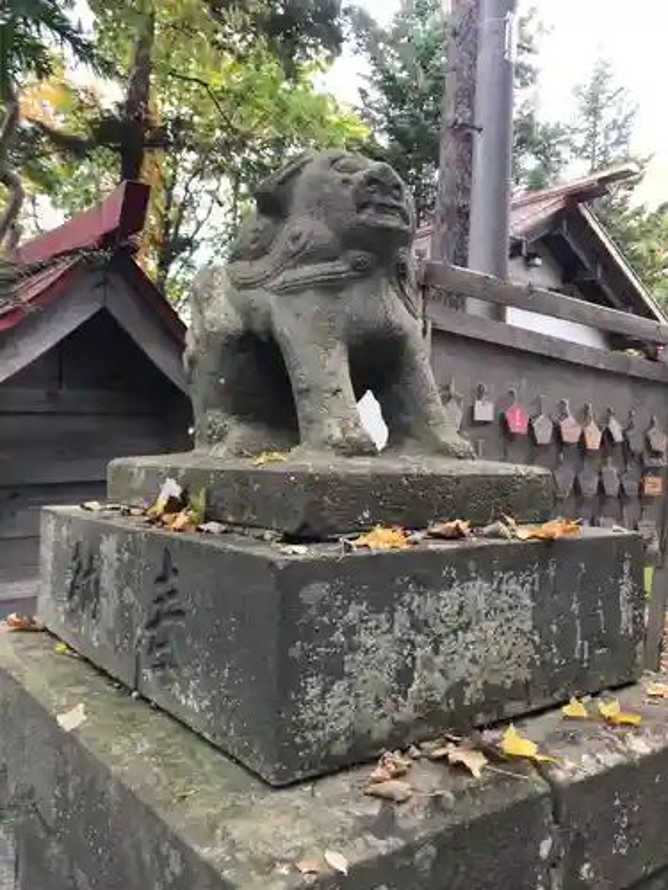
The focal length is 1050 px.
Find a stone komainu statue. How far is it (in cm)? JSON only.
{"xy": [317, 319], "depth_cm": 234.5}
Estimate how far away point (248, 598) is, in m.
1.997
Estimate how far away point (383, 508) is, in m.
2.182
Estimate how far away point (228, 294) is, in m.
2.557
